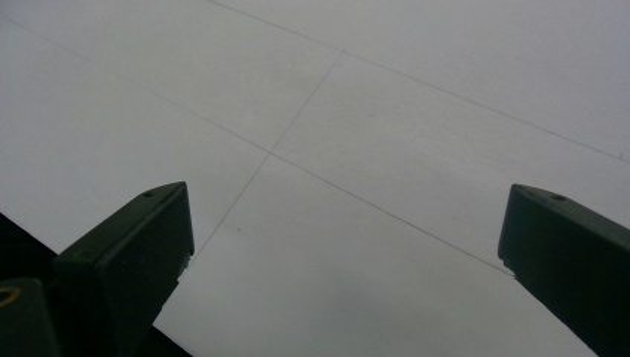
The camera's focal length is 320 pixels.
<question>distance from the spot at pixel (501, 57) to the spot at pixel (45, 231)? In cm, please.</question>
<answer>30.4</answer>
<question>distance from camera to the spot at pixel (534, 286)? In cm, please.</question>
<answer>8.3</answer>
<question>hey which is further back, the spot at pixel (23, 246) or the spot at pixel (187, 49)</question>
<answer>spot at pixel (187, 49)</answer>
